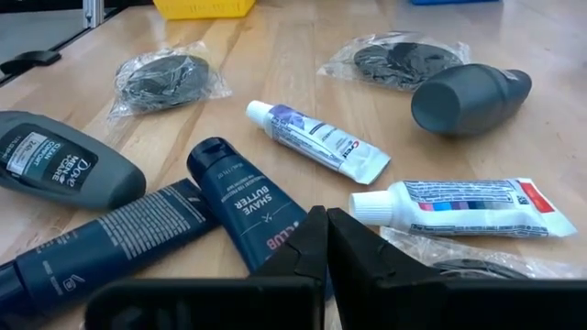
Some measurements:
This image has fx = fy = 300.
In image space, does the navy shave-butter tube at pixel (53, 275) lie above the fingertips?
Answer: no
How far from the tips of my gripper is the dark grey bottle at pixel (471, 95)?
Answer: 12.6 centimetres
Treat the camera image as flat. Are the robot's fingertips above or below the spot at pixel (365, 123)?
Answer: below
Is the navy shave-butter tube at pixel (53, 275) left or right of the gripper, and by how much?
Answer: 11.0 centimetres left
